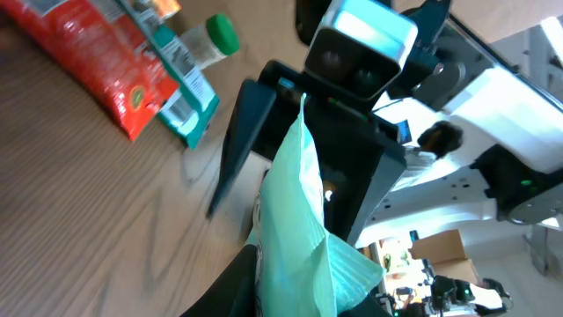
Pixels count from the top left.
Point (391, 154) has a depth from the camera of 6.8 in.
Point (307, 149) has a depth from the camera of 3.6 in.
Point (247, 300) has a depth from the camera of 2.8 in.
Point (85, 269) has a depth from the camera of 9.4 in.
